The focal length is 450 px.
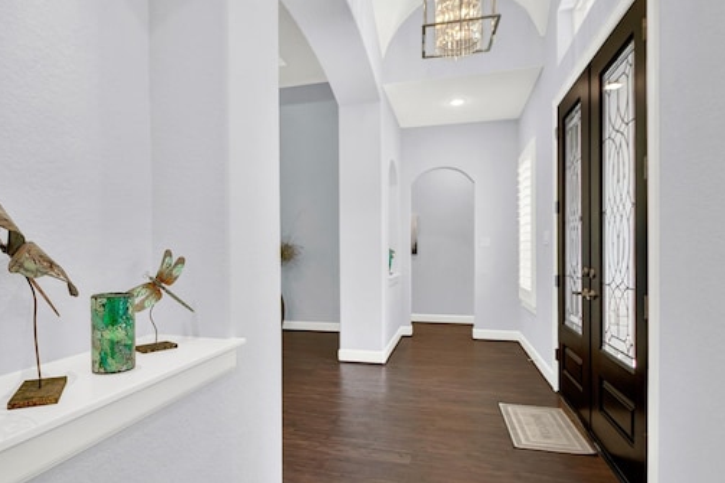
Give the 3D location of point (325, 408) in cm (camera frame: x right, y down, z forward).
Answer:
(-28, 120, 316)

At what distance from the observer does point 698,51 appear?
1655 mm

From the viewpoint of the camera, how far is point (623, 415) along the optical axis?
2301mm

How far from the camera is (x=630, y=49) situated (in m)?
2.29

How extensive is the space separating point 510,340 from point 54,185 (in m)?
5.55

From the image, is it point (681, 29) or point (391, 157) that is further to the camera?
point (391, 157)

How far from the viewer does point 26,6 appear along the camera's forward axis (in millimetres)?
1000

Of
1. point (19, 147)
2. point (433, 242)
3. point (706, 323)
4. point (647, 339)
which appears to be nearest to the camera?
point (19, 147)

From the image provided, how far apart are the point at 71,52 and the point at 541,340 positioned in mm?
4247

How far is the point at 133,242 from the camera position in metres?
1.34

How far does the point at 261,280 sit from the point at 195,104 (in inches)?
25.4

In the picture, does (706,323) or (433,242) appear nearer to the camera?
(706,323)

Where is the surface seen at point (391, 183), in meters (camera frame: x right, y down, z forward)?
(0.34, -0.71, 5.66)

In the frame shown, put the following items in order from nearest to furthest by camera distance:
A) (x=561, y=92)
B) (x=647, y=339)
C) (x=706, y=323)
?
(x=706, y=323) < (x=647, y=339) < (x=561, y=92)

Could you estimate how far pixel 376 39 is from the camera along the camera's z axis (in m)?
4.30

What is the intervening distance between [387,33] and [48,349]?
428 centimetres

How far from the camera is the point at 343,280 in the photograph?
4617 millimetres

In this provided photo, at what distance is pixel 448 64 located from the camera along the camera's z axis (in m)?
4.46

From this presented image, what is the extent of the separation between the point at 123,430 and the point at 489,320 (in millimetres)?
5395

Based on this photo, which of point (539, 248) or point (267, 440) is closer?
point (267, 440)

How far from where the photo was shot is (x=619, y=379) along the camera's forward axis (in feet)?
7.76

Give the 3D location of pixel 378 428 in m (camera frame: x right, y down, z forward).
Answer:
(0.10, 1.20, 2.83)

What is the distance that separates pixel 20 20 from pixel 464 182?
6.94m
